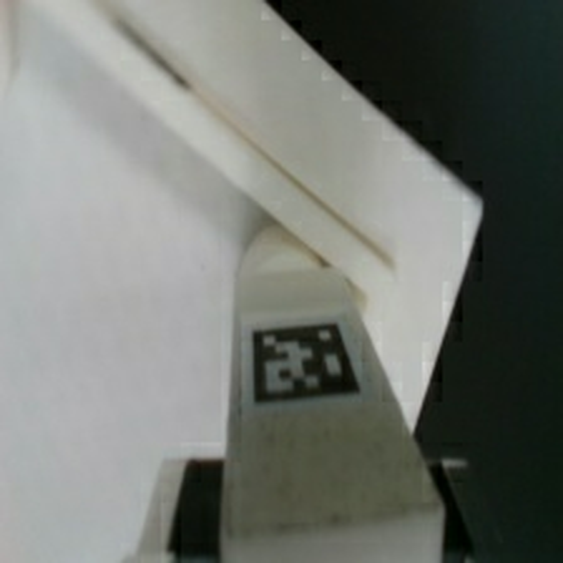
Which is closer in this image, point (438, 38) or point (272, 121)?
point (272, 121)

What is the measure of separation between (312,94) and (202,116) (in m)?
0.031

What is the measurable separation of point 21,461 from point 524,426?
19.7cm

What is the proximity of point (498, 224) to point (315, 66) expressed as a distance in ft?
0.276

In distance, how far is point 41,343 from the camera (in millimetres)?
145

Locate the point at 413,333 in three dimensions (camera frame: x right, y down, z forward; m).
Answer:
(0.040, 0.010, 0.124)

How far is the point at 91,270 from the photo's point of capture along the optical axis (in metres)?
0.142

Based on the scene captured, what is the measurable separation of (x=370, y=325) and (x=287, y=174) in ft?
0.120

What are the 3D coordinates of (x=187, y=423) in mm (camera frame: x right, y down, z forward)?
(-38, 31, 152)

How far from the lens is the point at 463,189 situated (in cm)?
11.9

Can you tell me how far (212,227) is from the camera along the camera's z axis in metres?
0.141

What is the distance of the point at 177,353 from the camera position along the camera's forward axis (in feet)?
0.484

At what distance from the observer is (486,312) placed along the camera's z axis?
0.154 m

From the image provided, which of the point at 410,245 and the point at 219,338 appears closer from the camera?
the point at 410,245

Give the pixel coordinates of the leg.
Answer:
(307,415)

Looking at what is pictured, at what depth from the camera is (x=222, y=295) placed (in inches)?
5.71

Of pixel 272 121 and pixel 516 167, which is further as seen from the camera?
pixel 516 167

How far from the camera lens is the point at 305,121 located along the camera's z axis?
0.370ft
